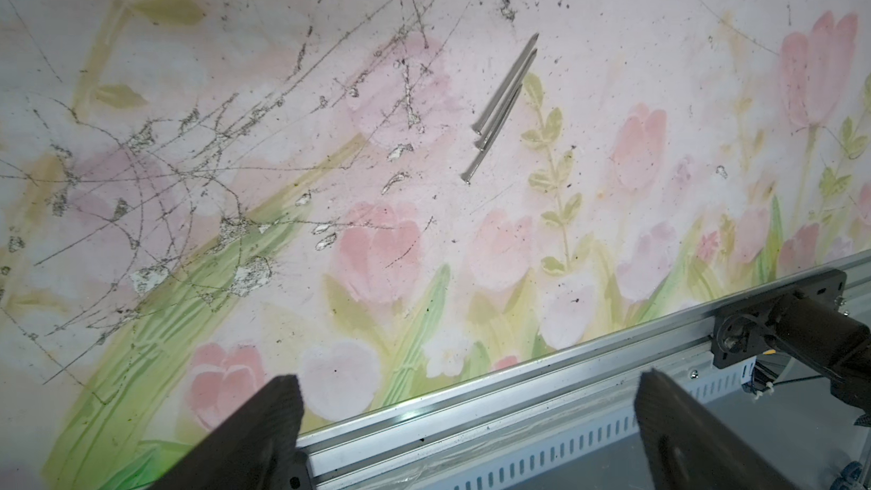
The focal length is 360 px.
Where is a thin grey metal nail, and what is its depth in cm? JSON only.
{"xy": [519, 62], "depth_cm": 24.3}
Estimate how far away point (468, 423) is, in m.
0.316
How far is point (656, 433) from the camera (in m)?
0.090
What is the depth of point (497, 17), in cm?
23.2
